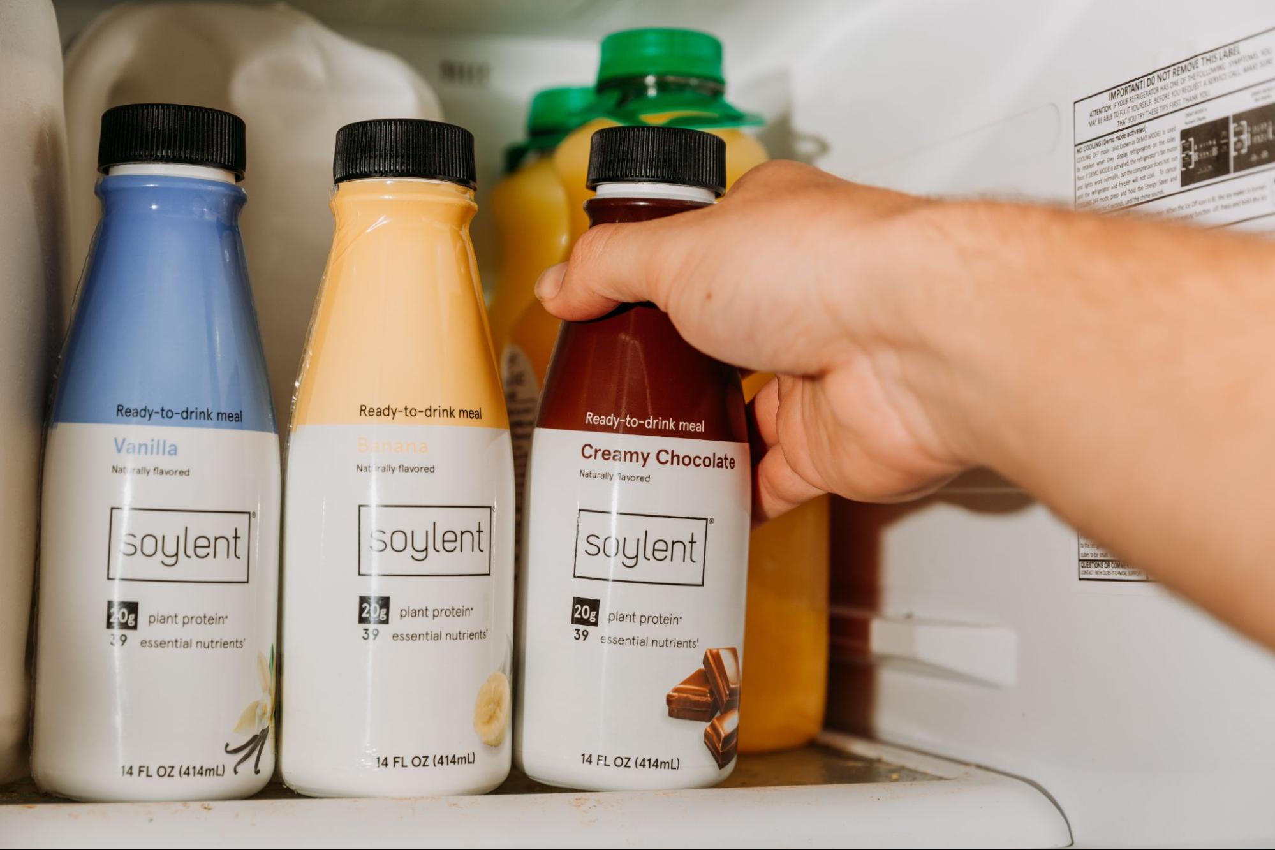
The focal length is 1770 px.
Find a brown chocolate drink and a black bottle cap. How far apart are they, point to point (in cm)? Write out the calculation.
Brown chocolate drink: at (636, 519), depth ≈ 50.5 cm
Black bottle cap: at (171, 136), depth ≈ 49.9 cm
Difference in the image plane ≈ 17.1 cm
Depth difference = 50.5 - 49.9 = 0.6 cm
Straight-line distance = √(difference in the image plane² + depth difference²) = √(17.1² + 0.6²) = 17.1 cm
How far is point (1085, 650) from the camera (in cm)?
52.2
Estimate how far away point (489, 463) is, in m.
0.506
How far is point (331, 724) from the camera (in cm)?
49.0
